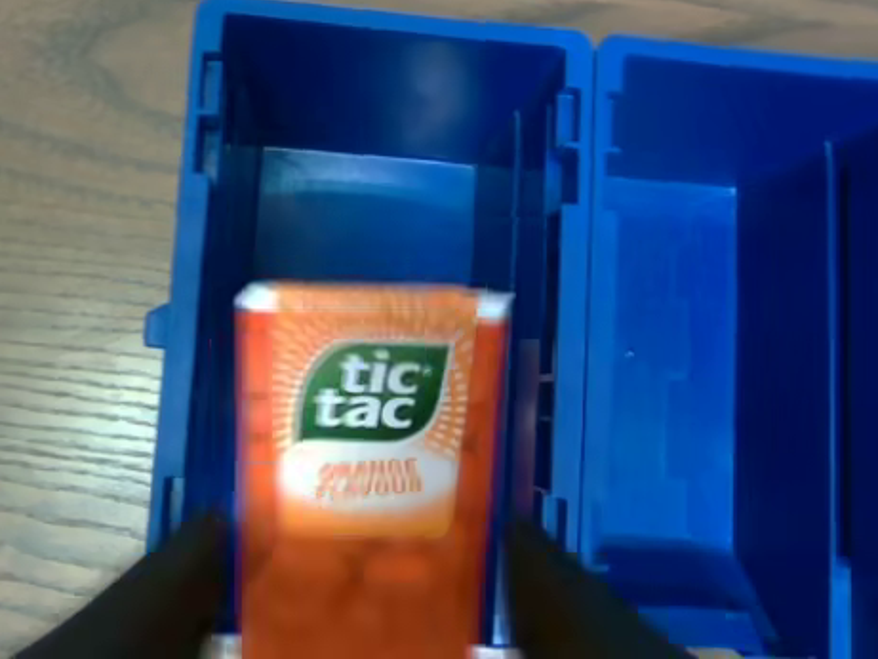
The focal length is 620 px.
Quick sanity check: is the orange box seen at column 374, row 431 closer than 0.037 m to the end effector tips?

Yes

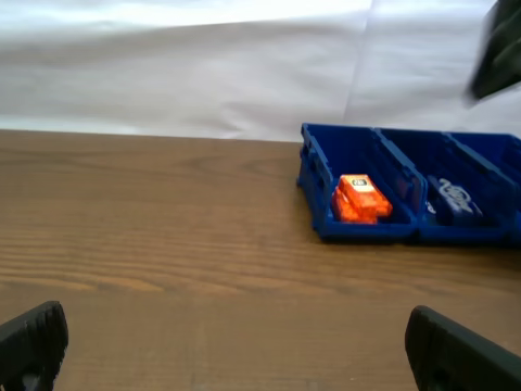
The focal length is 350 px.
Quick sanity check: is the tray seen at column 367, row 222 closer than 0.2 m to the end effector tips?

No

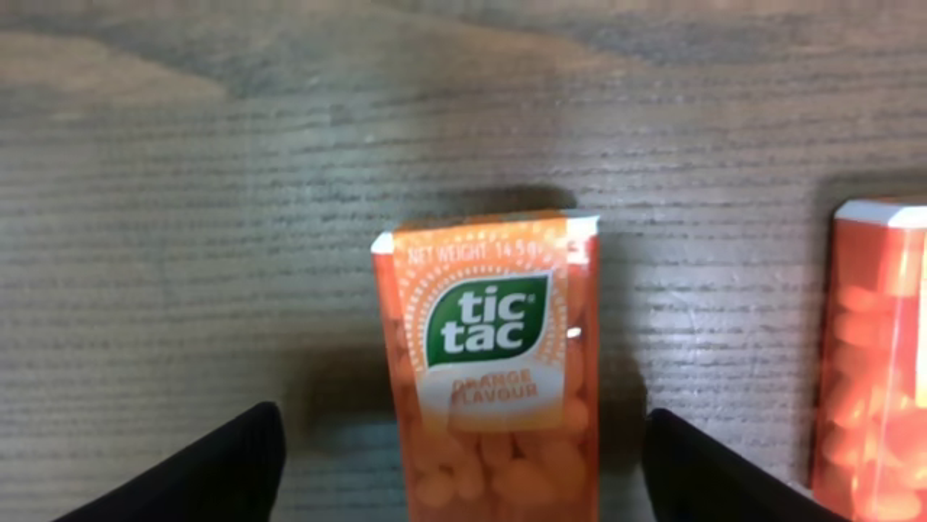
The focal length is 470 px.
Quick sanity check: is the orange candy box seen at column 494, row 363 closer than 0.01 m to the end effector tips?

No

